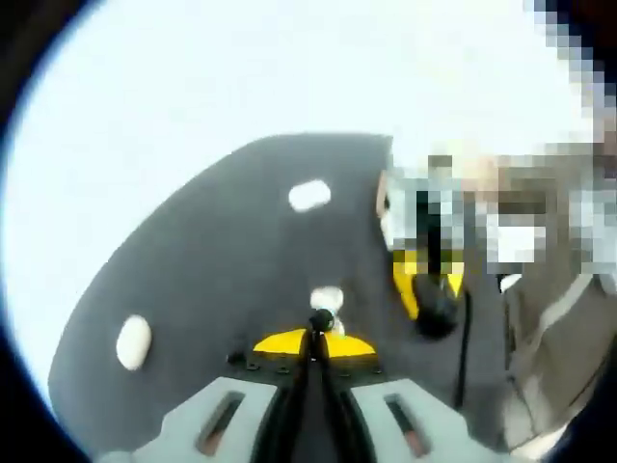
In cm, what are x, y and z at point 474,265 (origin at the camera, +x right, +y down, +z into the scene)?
(18.6, 3.3, 18.2)

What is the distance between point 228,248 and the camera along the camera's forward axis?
25.5cm

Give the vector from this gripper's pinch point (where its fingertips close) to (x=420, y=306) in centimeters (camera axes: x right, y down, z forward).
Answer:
(8.6, 0.4, 1.5)

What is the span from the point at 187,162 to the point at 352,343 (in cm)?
62.3

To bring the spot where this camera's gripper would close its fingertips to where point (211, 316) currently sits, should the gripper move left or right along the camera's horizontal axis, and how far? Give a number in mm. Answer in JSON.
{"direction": "left", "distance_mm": 104}

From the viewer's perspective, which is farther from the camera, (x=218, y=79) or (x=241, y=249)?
(x=218, y=79)

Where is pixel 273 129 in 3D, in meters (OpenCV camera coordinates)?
(-0.167, -0.428, 0.716)

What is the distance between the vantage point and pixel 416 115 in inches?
20.28

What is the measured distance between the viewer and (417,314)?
0.474ft

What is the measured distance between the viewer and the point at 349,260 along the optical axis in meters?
0.215

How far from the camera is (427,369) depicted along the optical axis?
0.118 metres

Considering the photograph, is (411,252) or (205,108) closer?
(411,252)

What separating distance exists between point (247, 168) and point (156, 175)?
258mm

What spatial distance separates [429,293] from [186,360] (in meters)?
0.227

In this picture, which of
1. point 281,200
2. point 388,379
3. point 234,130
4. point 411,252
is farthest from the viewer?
point 234,130

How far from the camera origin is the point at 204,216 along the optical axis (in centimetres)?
32.9

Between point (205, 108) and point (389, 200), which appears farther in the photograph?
point (205, 108)

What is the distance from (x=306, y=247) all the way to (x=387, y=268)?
0.096m

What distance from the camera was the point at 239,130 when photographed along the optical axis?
64.7cm

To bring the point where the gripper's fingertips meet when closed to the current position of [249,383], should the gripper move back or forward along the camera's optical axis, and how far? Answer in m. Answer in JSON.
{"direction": "back", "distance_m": 0.072}

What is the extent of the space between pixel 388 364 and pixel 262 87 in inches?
33.49

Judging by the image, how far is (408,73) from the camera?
0.431 metres

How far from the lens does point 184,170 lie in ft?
1.588

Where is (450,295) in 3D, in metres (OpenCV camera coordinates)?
(0.108, 0.046, 0.132)

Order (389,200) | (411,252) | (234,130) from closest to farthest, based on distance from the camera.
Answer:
(411,252) < (389,200) < (234,130)

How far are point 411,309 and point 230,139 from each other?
0.733 m

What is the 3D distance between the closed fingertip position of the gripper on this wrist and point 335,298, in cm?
5.6
